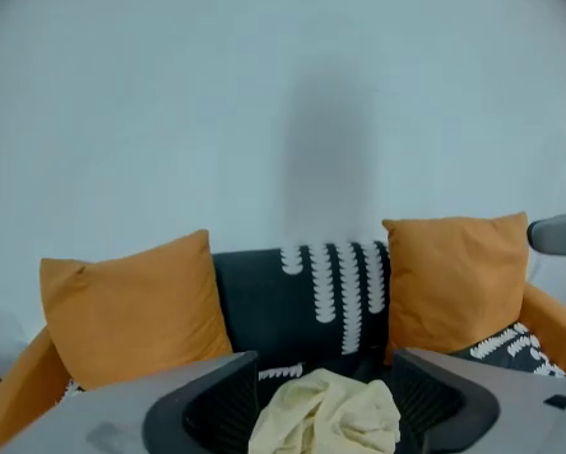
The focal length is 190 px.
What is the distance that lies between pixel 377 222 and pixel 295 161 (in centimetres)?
25.1

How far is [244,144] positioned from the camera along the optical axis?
0.394 m

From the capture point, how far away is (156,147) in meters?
0.379

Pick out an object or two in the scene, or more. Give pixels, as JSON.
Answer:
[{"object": "cloth", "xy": [326, 448]}]

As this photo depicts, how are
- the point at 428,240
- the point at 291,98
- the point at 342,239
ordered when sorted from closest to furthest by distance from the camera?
the point at 428,240, the point at 291,98, the point at 342,239

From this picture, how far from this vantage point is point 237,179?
1.343ft

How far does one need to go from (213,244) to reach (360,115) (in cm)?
43.3

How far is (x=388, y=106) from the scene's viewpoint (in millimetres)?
384

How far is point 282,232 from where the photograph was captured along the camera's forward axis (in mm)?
442

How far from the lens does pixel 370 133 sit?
400 mm

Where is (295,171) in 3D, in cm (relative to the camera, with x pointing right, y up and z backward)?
(2.4, 11.9, -41.4)

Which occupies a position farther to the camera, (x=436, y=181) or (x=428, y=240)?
(x=436, y=181)

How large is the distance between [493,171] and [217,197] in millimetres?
864

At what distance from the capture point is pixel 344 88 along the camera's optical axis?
37.3 centimetres

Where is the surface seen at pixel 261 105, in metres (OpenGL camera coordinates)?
(-0.049, 0.248, -0.376)

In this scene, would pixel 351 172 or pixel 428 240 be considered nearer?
pixel 428 240

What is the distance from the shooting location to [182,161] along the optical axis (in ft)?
1.287

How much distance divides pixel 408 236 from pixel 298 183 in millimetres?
254
